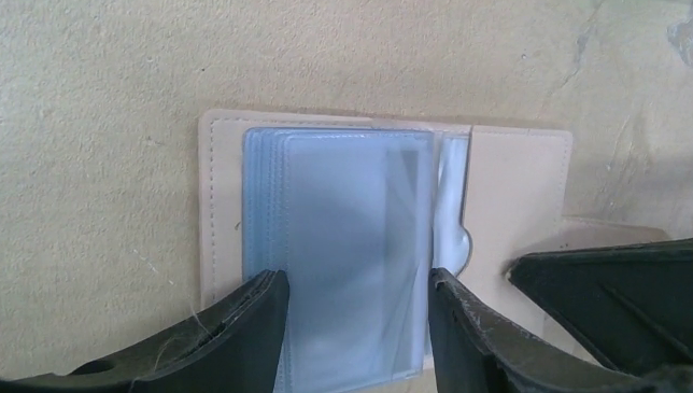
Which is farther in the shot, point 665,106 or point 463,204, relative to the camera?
point 665,106

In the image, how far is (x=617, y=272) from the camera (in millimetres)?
169

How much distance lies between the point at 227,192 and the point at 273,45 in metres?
0.050

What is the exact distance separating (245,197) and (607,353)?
0.486ft

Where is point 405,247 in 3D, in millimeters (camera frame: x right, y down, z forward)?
(23, 19, 177)

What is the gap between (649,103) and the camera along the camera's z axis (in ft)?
0.767

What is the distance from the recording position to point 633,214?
9.50 inches

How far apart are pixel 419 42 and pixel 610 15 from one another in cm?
11.0

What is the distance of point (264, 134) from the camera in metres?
0.155

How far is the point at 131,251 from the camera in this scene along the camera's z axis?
0.146 metres

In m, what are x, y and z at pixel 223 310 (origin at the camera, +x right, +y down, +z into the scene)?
(-0.027, 0.025, 0.105)

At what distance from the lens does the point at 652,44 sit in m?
0.228

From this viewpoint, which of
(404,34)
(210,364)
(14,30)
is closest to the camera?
(210,364)

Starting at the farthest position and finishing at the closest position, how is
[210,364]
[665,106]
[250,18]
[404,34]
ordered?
[665,106]
[404,34]
[250,18]
[210,364]

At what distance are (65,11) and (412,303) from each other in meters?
0.148

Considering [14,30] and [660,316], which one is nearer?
[14,30]

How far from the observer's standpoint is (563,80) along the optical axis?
206mm

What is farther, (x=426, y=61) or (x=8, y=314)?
(x=426, y=61)

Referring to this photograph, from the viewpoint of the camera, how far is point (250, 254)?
0.158m

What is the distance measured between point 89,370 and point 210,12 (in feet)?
0.359

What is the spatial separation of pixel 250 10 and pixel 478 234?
0.124m

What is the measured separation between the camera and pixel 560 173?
0.212 meters

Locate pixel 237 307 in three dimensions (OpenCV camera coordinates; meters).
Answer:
(-0.025, 0.025, 0.107)
